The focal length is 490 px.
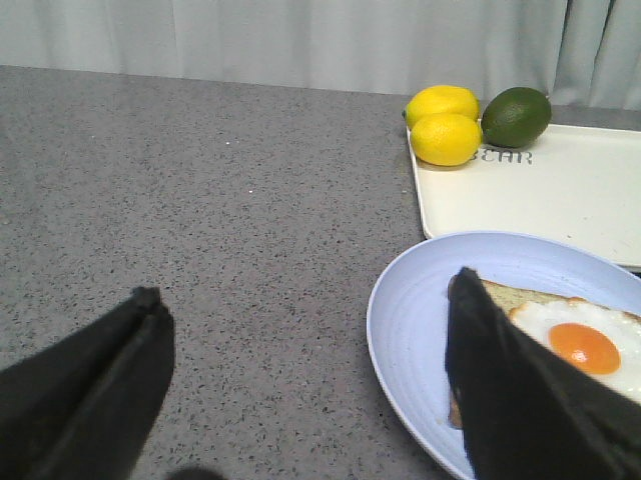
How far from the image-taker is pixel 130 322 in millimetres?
88

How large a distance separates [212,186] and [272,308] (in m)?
0.175

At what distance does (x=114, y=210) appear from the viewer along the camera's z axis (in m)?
0.446

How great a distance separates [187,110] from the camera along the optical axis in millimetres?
623

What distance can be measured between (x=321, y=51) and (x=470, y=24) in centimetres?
20.0

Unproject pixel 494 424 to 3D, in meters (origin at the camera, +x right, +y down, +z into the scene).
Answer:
(0.032, 0.038, 0.091)

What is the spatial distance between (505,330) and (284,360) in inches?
9.92

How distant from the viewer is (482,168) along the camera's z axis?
0.543 meters

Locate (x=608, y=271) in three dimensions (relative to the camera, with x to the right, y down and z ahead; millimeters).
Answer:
(217, 41, 374)

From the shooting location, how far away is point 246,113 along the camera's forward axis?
0.625 m

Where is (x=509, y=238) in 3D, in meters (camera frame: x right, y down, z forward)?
(0.152, 0.017, 0.398)

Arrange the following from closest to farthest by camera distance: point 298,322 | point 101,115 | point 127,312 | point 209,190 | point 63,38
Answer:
point 127,312 → point 298,322 → point 209,190 → point 101,115 → point 63,38

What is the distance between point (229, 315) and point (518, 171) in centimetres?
35.9

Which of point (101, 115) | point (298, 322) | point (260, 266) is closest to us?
point (298, 322)

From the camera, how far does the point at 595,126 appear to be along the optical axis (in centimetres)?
65.7

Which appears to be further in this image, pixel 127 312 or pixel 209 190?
pixel 209 190

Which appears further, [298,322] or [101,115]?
[101,115]

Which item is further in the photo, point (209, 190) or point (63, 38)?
point (63, 38)

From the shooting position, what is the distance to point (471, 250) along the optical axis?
39.5cm

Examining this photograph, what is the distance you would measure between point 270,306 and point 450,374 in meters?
0.261

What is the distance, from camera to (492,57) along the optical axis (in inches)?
26.75

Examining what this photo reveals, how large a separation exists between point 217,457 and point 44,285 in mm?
194

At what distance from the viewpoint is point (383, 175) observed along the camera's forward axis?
1.711 feet
